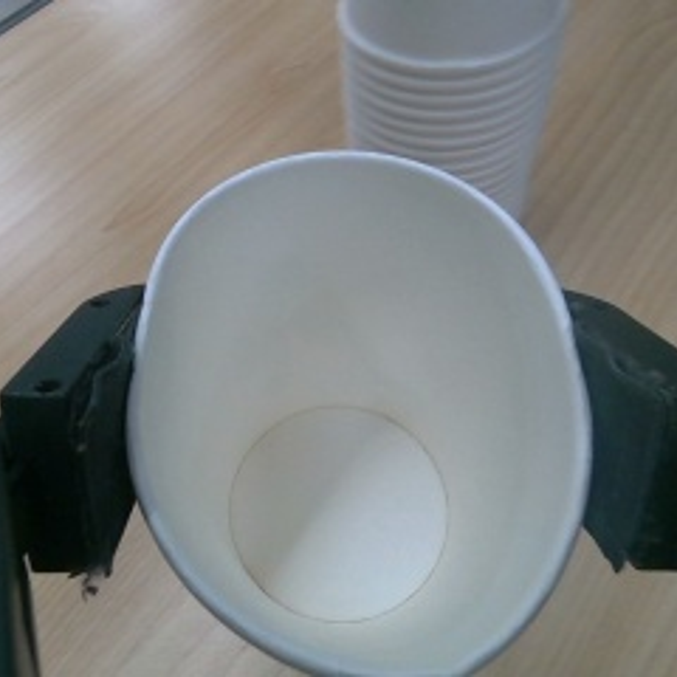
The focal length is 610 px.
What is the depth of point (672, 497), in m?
0.073
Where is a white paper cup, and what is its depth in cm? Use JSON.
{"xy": [359, 458], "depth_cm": 13.1}
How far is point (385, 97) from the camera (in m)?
0.195
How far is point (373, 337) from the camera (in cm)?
12.1
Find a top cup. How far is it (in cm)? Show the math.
Location: (427, 35)
Edges: (345, 36), (548, 36)
Size in the image = 548 - 345 = 203 px
Actual size ≈ 6.1 cm
Distance from the camera = focal length × actual size / size in the image = 610 × 6.1 / 203 = 18.3 cm
